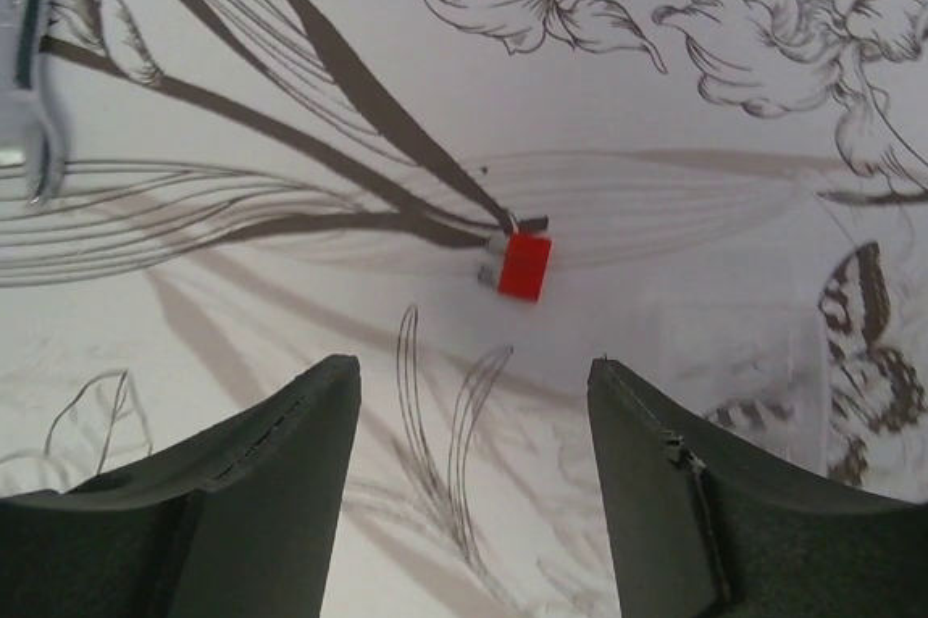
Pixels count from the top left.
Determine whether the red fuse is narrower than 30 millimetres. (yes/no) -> Yes.
